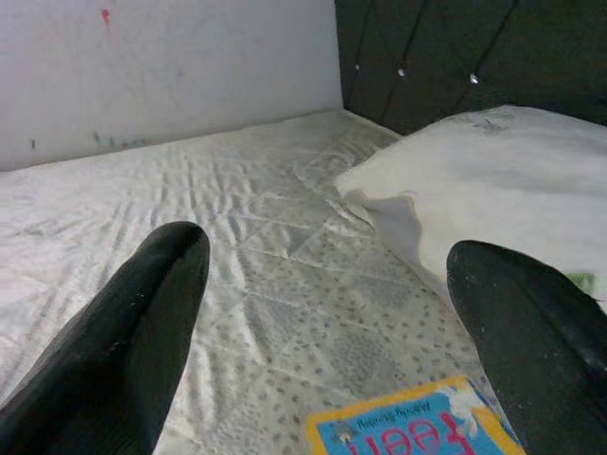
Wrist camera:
How far into the scene is point (126, 14), counting from the camera?
around 114.3 centimetres
I want to know how far point (553, 148) is from the camera.
around 40.1 centimetres
is point (565, 91) behind point (88, 213) depth-wise
Reply YES or NO.
NO
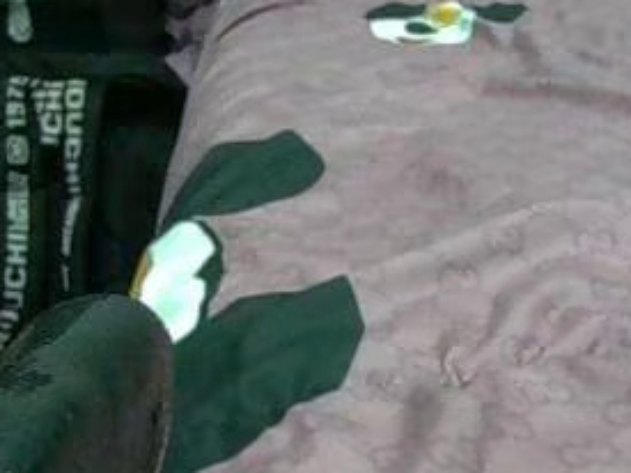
How far into the scene is point (313, 111), counting from the camera?
around 55.5 centimetres
I want to know how far point (508, 152) is from the camera.
around 45.3 centimetres
is point (322, 21) behind point (331, 425) depth-wise
Reply YES or NO.
YES
